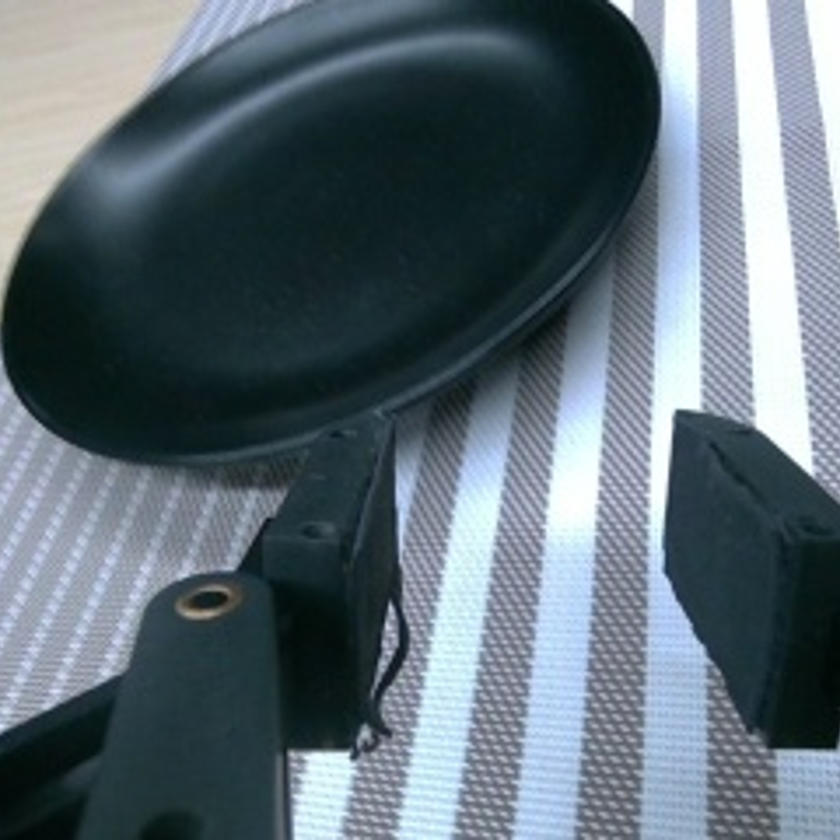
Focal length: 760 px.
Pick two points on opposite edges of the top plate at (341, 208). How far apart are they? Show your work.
Real size ≈ 19.9 cm
Edge pixels: (12, 376), (648, 59)
Size in the image = √((648 − 12)² + (376 − 59)²) = 711 px
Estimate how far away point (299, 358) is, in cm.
21.8
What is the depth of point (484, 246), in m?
0.221
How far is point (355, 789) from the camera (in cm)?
15.1
